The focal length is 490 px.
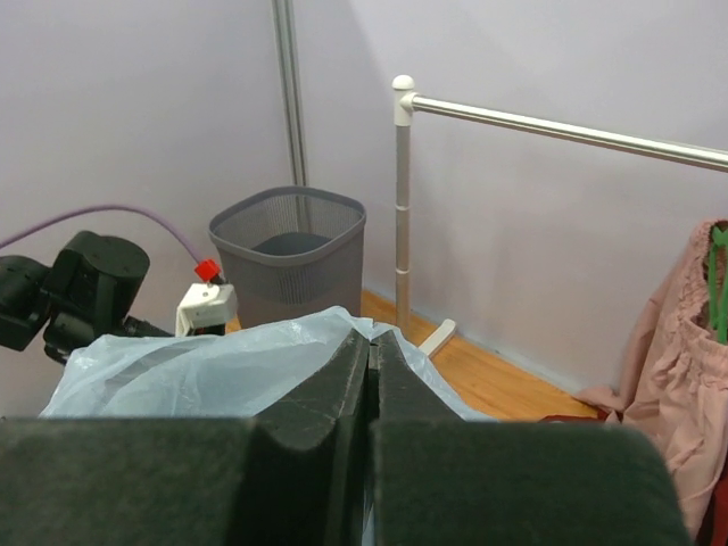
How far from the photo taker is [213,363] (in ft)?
0.577

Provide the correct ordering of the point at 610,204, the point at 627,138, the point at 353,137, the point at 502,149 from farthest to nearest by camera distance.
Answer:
the point at 353,137 > the point at 502,149 > the point at 610,204 > the point at 627,138

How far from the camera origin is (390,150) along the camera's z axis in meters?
0.987

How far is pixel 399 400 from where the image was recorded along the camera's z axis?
8.6 cm

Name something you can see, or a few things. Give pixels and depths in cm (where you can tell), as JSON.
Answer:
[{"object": "grey mesh trash bin", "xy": [290, 245]}, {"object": "pink garment", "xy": [683, 386], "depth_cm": 44.8}]

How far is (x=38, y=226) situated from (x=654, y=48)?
95.5cm

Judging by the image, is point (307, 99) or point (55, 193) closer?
point (55, 193)

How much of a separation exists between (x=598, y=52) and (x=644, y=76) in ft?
0.232

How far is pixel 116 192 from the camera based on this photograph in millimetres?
915

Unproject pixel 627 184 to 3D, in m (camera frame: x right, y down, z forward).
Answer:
(0.395, -0.132, 0.707)

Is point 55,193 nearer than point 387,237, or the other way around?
point 55,193

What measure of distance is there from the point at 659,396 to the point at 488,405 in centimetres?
40.5

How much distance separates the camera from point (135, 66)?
2.819 ft

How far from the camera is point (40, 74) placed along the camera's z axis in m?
0.765

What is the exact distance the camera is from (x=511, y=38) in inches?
28.69

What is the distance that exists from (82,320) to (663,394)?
56.1 centimetres

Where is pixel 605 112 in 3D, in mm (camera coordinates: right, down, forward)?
(350, -233, 683)

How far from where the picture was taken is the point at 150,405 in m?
0.177
